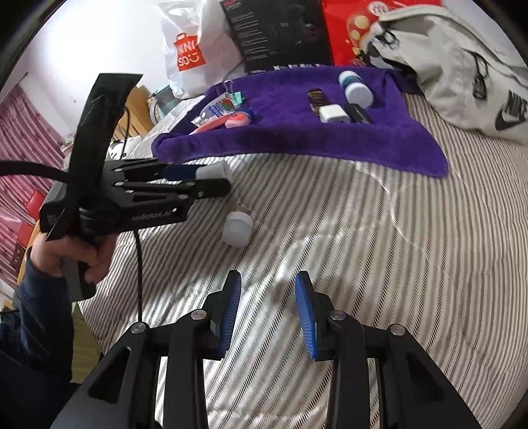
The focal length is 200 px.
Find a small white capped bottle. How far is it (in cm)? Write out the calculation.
Location: (237, 227)
Edges: (232, 246), (242, 211)
Apparent span = sqrt((242 - 232)^2 + (246 - 211)^2) = 36 px
True span: about 3.0 cm
Distance from the camera = focal length * true span / apparent span = 200 * 3.0 / 36 = 16.7 cm
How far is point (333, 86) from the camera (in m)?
0.27
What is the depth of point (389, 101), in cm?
20.1
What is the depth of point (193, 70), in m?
0.36
